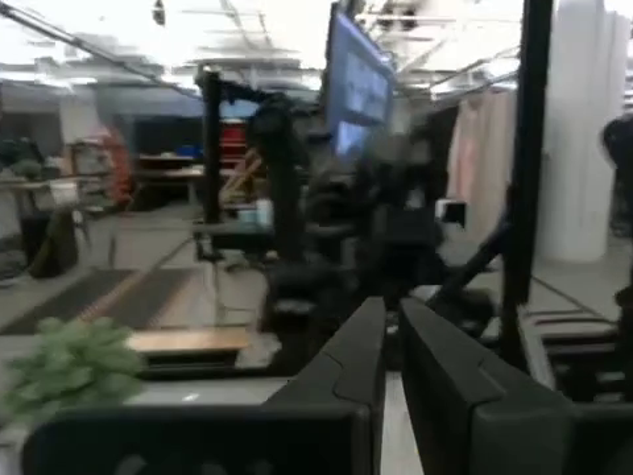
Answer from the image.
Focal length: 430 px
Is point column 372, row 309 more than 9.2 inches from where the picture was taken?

No

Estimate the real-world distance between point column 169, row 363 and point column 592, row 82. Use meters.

The distance is about 3.695 meters.

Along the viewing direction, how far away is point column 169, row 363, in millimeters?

Roughly 744 millimeters.

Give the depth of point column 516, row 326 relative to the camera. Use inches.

Around 25.9 inches.

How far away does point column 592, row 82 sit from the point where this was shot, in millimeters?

Its depth is about 3151 millimeters.

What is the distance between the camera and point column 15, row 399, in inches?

Estimated at 19.0 inches.

